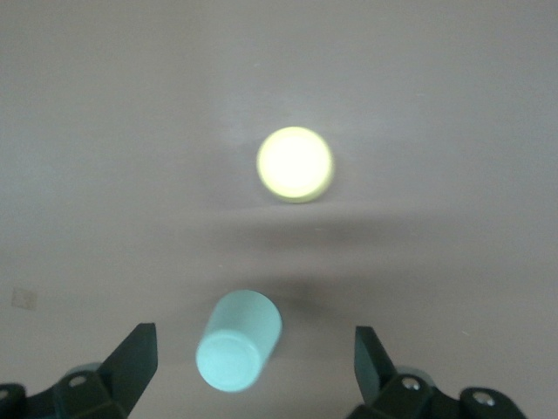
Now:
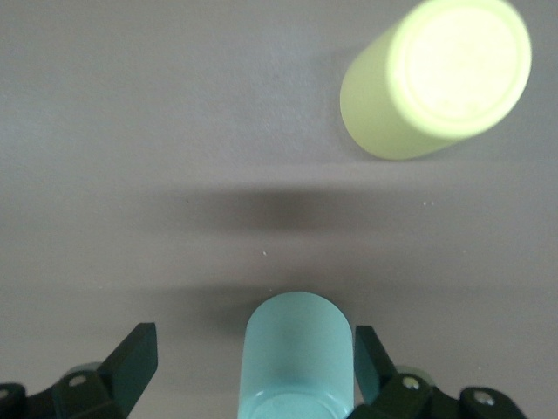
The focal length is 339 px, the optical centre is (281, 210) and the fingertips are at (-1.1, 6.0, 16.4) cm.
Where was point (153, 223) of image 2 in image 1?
[150, 250]
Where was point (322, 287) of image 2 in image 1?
[258, 286]
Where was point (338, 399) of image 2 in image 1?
[254, 347]
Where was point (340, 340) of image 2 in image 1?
[266, 317]
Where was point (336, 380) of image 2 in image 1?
[255, 336]
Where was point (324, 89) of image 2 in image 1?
[249, 163]
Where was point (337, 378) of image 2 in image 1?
[257, 337]
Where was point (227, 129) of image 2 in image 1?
[194, 189]
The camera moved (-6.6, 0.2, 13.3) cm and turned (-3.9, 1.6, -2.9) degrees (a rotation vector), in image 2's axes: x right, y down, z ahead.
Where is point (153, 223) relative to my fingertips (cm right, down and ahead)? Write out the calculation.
Match in image 1: (150, 250)
Lens distortion: small
Without the rotation = (150, 250) rotated by (3.9, -1.6, 2.9) degrees = (138, 220)
Disparity in x = 138 - 153 = -15 px
Pixels from centre = 138 - 281 = -143 px
Depth = (focal length · move right - pixels from centre · move ahead) / disparity = (339 · (-6.6) - (-143) · 13.3) / (-15) = (-2237.4 - (-1901.9)) / (-15) = -335.5 / (-15) = 22.4 cm
Right of the camera = (x - centre x) · depth / focal length = (153 - 281) · 22.4 / 339 = -8.5 cm
Down from the camera = (y - centre y) · depth / focal length = (223 - 210) · 22.4 / 339 = 0.9 cm
Offset = (right, down, depth) - fingertips = (-8.5, 0.9, 22.4) - (-1.1, 6.0, 16.4) = (-7.4, -5.1, 6.0) cm
Would the fingertips close on that exact spot? no
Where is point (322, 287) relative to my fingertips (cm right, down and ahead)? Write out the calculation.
Match in image 1: (258, 286)
Lens distortion: small
Without the rotation = (258, 286) rotated by (3.9, -1.6, 2.9) degrees = (246, 261)
Disparity in x = 246 - 322 = -76 px
Pixels from centre = 246 - 281 = -35 px
Depth = (focal length · move right - pixels from centre · move ahead) / disparity = (339 · (-6.6) - (-35) · 13.3) / (-76) = (-2237.4 - (-465.5)) / (-76) = -1771.9 / (-76) = 23.3 cm
Right of the camera = (x - centre x) · depth / focal length = (322 - 281) · 23.3 / 339 = 2.8 cm
Down from the camera = (y - centre y) · depth / focal length = (287 - 210) · 23.3 / 339 = 5.3 cm
Offset = (right, down, depth) - fingertips = (2.8, 5.3, 23.3) - (-1.1, 6.0, 16.4) = (3.9, -0.7, 6.9) cm
Would the fingertips close on that exact spot? no
